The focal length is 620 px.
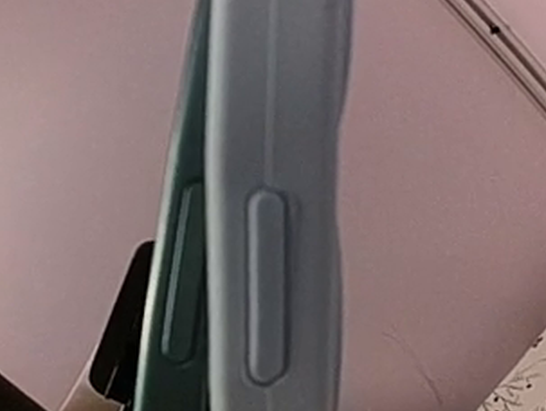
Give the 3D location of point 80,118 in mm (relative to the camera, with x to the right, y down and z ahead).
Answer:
(-213, -95, 653)

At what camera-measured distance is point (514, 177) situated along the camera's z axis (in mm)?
719

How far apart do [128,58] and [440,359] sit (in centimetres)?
50.3

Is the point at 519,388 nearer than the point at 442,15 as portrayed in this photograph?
Yes

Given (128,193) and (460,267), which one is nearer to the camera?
(128,193)

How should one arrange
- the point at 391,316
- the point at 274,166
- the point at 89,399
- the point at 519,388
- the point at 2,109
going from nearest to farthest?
1. the point at 274,166
2. the point at 89,399
3. the point at 519,388
4. the point at 2,109
5. the point at 391,316

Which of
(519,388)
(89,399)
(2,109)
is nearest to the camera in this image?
(89,399)

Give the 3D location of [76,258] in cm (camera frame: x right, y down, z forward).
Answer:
(-21.5, 5.9, 65.1)

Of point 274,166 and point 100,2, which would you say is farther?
point 100,2

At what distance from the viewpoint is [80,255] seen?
0.651 metres

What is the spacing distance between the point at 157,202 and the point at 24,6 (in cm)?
27.8

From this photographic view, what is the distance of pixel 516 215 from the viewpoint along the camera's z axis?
0.718 meters

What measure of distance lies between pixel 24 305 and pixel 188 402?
0.639m

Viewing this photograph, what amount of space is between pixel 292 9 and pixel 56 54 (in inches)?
26.26

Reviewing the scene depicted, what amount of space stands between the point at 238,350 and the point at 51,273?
0.645 meters

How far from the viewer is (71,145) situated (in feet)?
2.139

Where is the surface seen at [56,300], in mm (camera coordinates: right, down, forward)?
(-239, 105, 647)

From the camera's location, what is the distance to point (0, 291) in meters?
0.638

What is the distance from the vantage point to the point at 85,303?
650 millimetres

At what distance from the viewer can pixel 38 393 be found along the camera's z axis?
640 millimetres

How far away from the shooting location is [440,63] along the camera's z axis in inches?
27.91

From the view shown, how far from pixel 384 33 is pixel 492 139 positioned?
18.5 centimetres

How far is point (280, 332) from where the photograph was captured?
5.1 centimetres
